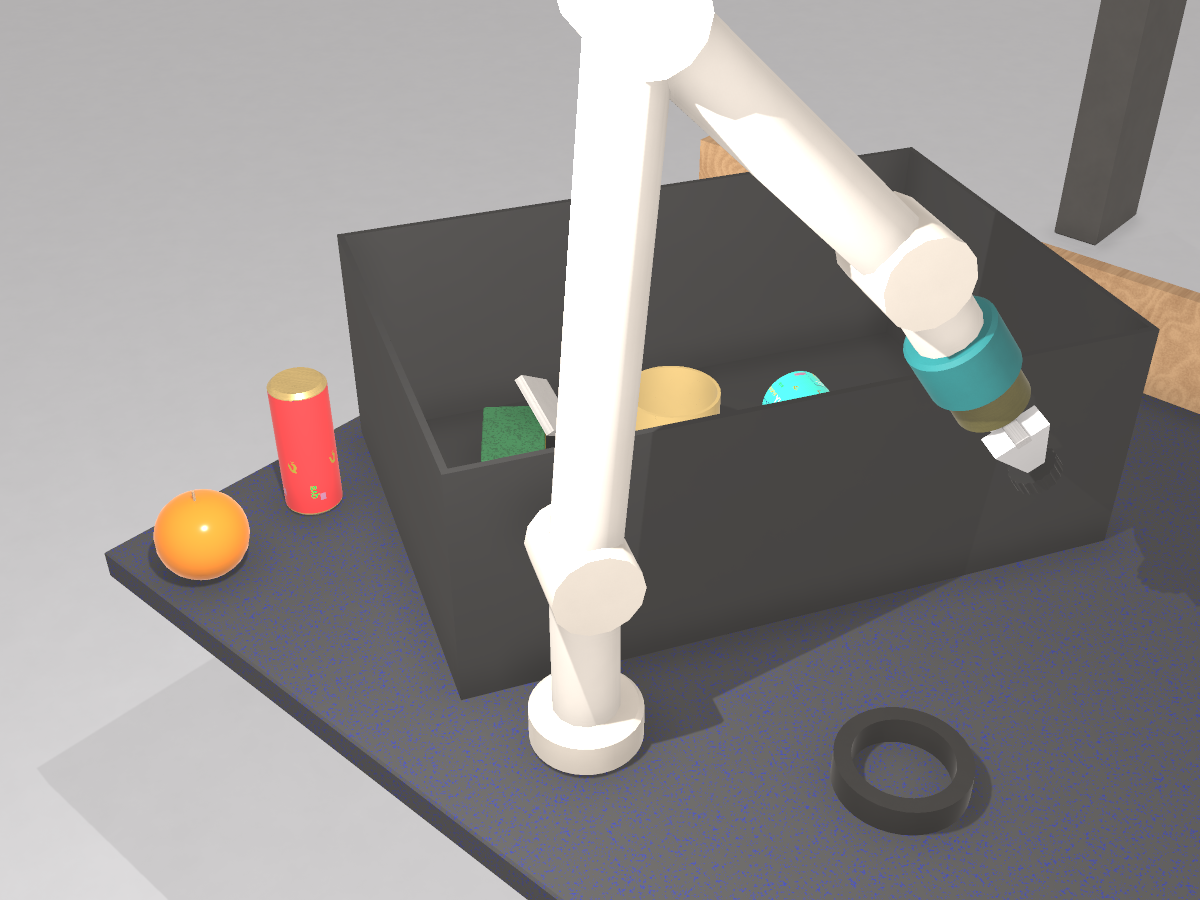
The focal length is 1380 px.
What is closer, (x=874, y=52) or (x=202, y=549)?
(x=202, y=549)

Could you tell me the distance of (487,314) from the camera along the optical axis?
4.489 feet

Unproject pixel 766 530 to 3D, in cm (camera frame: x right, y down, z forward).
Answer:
(13.3, 6.4, 110.1)

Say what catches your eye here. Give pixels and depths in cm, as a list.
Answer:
- tile (540, 401): 133.1 cm

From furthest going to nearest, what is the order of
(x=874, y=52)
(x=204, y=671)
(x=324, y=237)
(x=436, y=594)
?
(x=874, y=52) → (x=324, y=237) → (x=204, y=671) → (x=436, y=594)

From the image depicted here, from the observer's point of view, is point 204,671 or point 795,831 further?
point 204,671

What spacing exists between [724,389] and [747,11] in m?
3.680

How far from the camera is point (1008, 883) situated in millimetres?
947

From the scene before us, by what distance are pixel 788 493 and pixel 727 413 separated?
101 mm

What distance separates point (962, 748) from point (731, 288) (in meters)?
0.597

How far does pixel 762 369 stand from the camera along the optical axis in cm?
148.9

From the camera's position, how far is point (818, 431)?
1062mm

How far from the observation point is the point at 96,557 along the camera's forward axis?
238.1cm

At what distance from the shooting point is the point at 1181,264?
3.249 meters

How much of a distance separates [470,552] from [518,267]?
0.423 meters

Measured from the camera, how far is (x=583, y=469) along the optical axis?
889 mm

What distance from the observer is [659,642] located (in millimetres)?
1131

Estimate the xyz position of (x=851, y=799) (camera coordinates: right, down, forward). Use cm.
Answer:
(18.0, 25.0, 99.1)
